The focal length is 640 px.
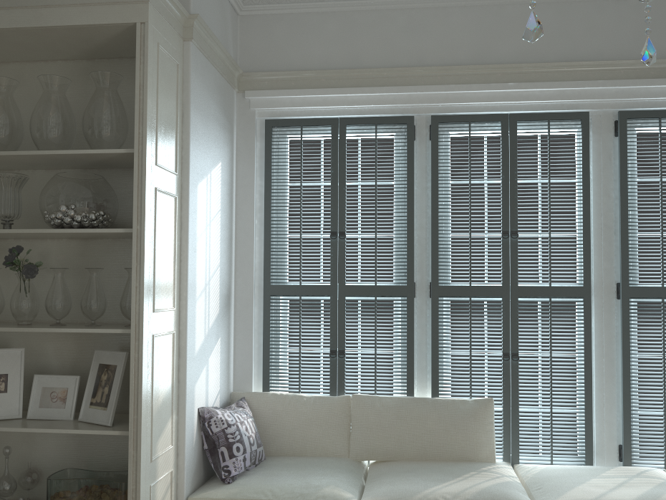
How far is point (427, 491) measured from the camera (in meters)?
2.87

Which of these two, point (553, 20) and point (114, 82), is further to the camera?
point (553, 20)

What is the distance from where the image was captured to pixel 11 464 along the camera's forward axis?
9.65ft

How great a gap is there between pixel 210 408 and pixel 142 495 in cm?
67

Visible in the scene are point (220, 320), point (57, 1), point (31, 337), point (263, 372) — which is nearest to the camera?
point (57, 1)

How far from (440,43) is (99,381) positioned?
2.54 m

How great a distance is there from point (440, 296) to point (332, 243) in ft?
2.21

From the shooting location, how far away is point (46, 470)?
2.92m

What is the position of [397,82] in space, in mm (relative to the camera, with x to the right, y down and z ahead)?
(371, -957, 3647)

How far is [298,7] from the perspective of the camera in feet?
12.2

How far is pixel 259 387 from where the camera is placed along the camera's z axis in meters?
3.68

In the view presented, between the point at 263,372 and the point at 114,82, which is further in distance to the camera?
the point at 263,372

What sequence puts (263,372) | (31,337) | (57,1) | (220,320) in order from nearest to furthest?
(57,1) < (31,337) < (220,320) < (263,372)

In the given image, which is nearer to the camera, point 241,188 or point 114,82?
point 114,82

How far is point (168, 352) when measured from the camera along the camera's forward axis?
2.77 m

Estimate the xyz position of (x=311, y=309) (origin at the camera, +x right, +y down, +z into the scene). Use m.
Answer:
(-0.12, 0.34, 3.62)

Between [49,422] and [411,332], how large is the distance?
187 cm

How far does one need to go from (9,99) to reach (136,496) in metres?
1.80

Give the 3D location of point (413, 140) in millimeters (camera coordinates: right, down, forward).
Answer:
(456, -622, 3602)

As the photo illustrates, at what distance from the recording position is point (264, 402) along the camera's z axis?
11.6 ft

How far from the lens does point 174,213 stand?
2852mm

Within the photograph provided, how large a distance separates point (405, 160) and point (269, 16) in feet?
3.86

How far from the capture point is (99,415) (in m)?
2.67
